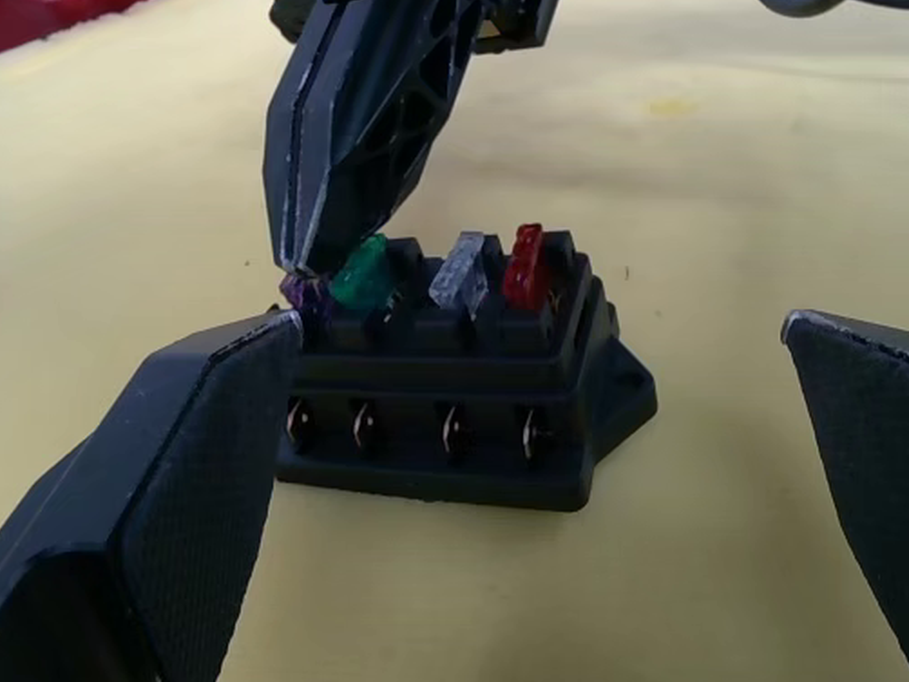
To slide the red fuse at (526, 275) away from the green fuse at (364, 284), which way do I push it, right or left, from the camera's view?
Right

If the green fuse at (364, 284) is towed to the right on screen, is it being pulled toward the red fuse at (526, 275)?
Yes

